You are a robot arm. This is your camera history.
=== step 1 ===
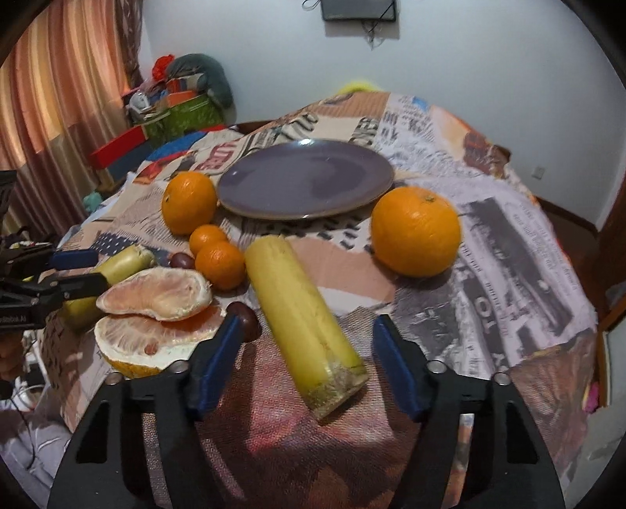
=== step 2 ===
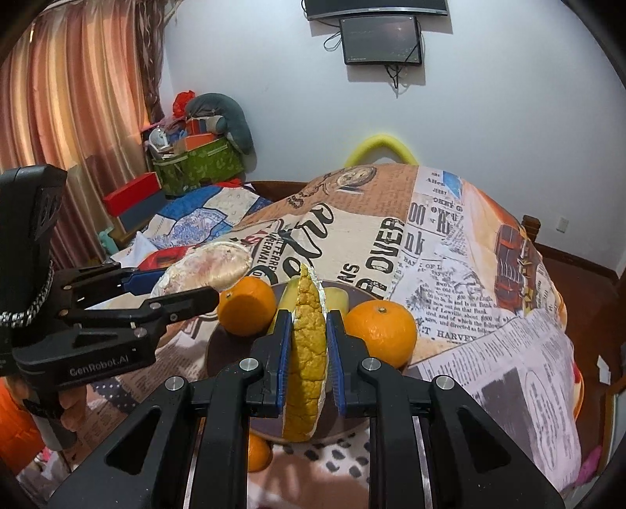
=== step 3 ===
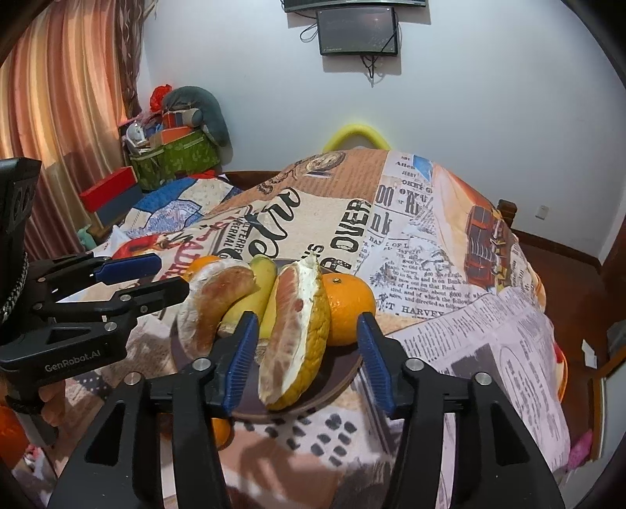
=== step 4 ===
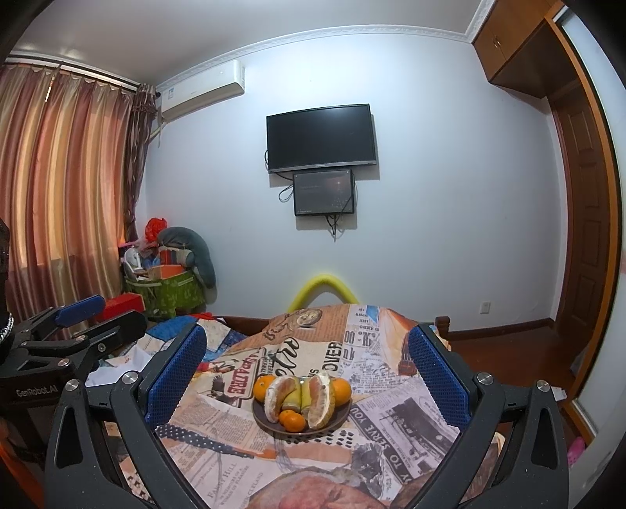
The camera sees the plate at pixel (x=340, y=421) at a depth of 37.6 cm.
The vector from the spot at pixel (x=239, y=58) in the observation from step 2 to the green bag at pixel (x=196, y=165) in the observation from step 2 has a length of 80.0 cm.
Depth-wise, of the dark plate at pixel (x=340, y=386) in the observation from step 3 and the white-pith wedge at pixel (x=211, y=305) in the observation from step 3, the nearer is the dark plate.
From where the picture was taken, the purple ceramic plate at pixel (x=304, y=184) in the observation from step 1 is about 25.1 cm away.
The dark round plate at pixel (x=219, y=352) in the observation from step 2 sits 22.1 cm from the camera.
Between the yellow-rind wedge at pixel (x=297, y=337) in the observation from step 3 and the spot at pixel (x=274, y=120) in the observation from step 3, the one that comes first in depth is the yellow-rind wedge at pixel (x=297, y=337) in the observation from step 3.
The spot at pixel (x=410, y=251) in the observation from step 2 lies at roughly 35.5 cm from the camera.
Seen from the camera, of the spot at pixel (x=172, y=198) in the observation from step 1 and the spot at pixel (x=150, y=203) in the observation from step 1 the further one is the spot at pixel (x=150, y=203) in the observation from step 1.
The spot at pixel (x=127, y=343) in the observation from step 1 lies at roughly 11.2 cm from the camera.
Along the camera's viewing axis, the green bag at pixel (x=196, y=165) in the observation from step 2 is 130.7 cm out.
